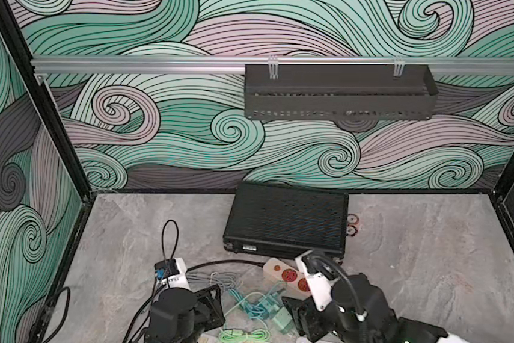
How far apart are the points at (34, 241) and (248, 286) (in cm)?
51.5
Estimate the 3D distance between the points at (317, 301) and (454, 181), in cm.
76.8
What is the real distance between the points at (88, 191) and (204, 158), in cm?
35.2
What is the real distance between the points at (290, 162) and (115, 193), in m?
0.511
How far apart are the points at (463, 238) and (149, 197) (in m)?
0.853
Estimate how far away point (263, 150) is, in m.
1.181
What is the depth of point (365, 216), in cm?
118.4
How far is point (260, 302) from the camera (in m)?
0.973
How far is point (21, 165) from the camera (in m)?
0.979
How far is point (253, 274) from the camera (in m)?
1.058
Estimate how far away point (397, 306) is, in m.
0.997
